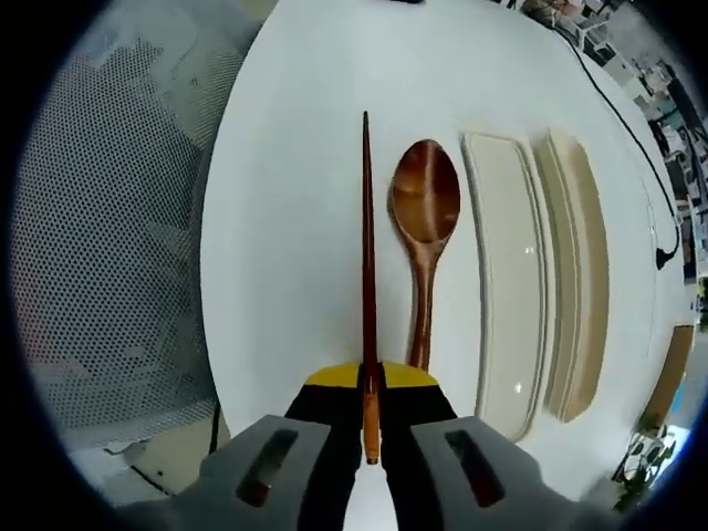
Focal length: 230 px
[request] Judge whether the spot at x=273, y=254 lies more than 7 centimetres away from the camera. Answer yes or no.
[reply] yes
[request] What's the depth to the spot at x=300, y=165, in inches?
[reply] Maybe 5.3 inches.
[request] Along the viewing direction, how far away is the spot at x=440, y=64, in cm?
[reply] About 15.1 centimetres.
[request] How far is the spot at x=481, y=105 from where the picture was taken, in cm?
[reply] The depth is 14.7 centimetres.
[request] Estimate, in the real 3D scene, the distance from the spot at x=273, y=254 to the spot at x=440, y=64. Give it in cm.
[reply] Around 21.5 centimetres, point to point.
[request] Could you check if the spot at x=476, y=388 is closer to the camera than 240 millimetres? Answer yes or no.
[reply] yes
